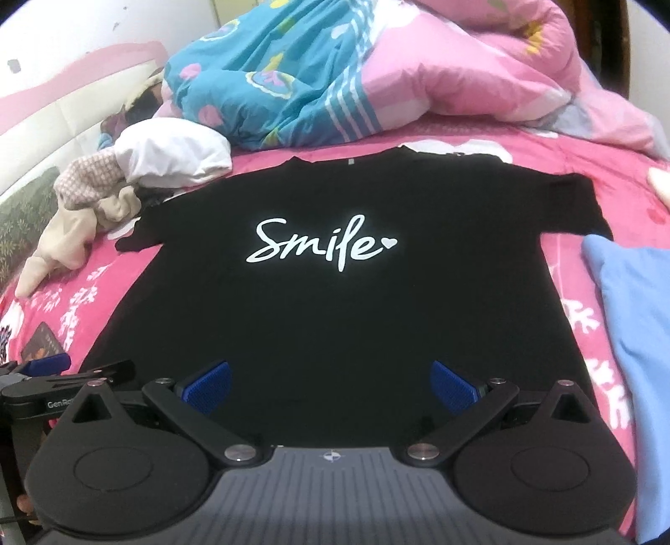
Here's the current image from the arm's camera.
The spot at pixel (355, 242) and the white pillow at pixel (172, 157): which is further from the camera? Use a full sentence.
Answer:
Between the spot at pixel (355, 242) and the white pillow at pixel (172, 157), the more distant from the lens is the white pillow at pixel (172, 157).
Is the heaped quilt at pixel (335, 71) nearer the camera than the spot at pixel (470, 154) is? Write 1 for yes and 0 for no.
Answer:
0
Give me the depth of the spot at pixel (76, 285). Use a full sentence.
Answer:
The range from the camera to the spot at pixel (76, 285) is 15.3 inches.
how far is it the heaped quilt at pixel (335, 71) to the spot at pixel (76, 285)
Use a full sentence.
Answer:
The actual distance between the heaped quilt at pixel (335, 71) and the spot at pixel (76, 285) is close to 24.4 inches.
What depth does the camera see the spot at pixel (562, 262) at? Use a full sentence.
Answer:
The spot at pixel (562, 262) is at a depth of 9.7 inches.
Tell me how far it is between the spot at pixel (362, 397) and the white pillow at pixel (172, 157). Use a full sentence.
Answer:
The white pillow at pixel (172, 157) lies at a distance from the spot at pixel (362, 397) of about 21.7 inches.
